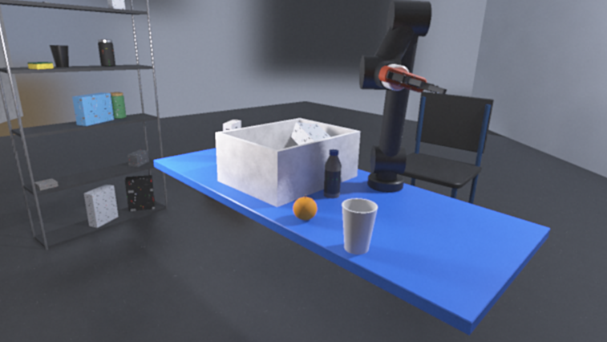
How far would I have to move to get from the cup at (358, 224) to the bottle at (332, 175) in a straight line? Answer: approximately 0.34 metres
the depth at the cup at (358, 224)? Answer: approximately 0.85 metres
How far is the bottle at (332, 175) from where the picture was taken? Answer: approximately 1.17 metres
